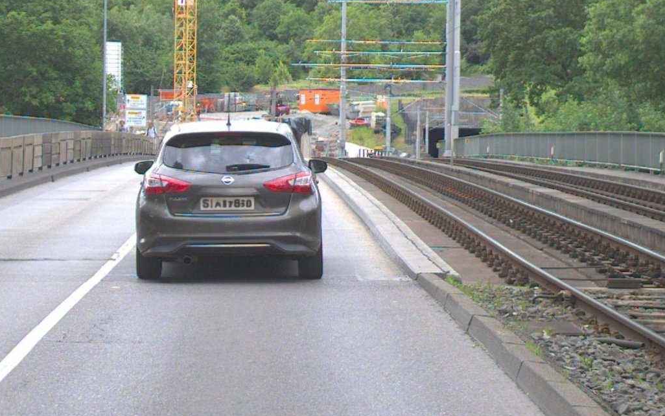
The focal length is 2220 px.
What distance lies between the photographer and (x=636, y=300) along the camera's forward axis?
19.7 m

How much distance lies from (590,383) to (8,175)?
2903 centimetres

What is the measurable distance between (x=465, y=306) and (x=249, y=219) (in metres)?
2.91

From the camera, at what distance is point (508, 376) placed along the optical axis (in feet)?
44.1

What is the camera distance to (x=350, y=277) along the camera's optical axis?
2126 centimetres

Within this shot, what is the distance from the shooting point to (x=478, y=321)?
54.0ft

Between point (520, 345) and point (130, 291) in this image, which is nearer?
point (520, 345)

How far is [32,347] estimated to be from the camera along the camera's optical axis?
14.8 meters

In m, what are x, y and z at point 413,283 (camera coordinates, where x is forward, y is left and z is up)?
(20.64, -0.75, -0.69)

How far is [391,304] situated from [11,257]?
6594 mm

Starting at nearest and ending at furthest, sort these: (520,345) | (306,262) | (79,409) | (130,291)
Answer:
(79,409)
(520,345)
(130,291)
(306,262)

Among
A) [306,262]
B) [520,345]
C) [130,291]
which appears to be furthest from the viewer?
[306,262]

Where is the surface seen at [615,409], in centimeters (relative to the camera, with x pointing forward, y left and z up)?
(1129, -143, -101)

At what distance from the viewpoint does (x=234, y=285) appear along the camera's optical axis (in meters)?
20.3

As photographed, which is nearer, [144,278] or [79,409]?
[79,409]

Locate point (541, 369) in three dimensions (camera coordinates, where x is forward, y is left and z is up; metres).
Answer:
(12.92, -1.21, -0.93)

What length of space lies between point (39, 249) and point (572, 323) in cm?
878

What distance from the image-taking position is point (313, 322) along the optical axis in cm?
1672

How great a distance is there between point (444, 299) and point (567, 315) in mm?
1441

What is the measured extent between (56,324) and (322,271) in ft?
15.1

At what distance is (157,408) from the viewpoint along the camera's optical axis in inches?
466

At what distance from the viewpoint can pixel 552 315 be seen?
17.7 metres

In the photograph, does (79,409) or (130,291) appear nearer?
(79,409)
